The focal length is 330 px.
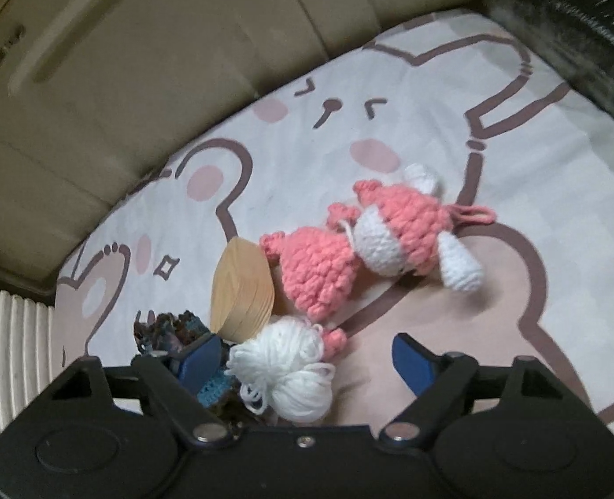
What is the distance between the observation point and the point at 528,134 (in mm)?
200

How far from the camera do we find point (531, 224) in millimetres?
178

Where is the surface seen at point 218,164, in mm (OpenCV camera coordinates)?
(-91, -88, 323)

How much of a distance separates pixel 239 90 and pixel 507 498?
38.4 cm

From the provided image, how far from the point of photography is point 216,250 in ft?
0.92

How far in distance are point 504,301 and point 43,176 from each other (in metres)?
0.49

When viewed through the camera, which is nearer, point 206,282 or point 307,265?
point 307,265

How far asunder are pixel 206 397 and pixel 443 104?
11.08 inches

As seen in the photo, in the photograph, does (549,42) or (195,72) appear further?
(195,72)

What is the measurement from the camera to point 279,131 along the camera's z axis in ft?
1.00

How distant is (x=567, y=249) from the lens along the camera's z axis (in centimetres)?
16.1

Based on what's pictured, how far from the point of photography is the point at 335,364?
19.8 cm

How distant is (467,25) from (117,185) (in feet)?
1.53

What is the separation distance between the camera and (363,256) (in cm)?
18.5

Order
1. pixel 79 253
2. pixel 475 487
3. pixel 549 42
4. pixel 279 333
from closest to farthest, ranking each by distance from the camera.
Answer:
pixel 475 487
pixel 279 333
pixel 549 42
pixel 79 253

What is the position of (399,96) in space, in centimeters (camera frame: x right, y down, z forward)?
(8.2, -13.7, 26.3)

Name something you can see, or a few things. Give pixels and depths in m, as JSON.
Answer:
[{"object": "pink-and-white crochet doll", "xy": [346, 242], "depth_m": 0.189}]

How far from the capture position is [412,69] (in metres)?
0.27
